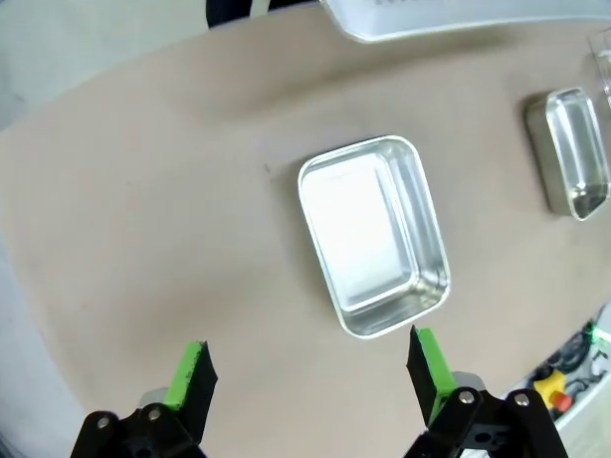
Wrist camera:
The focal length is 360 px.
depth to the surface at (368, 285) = 40.0 cm
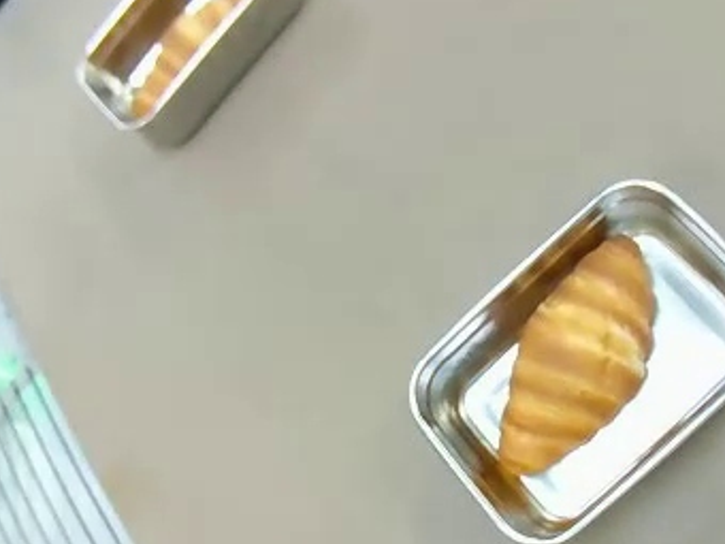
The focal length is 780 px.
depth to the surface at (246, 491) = 55.0 cm
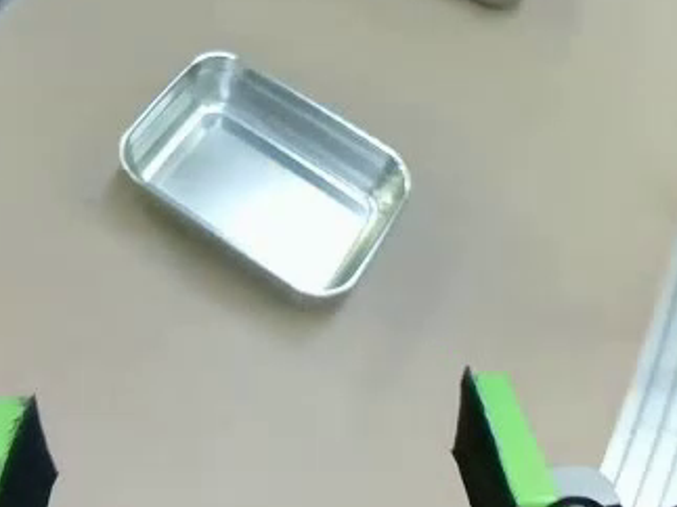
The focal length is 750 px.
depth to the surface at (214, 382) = 50.3 cm
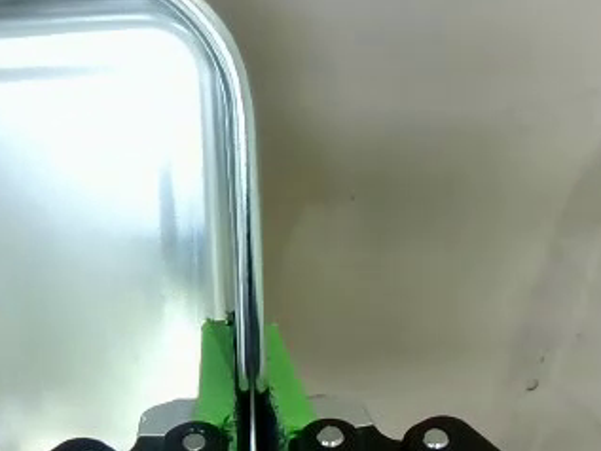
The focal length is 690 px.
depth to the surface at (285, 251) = 17.9 cm
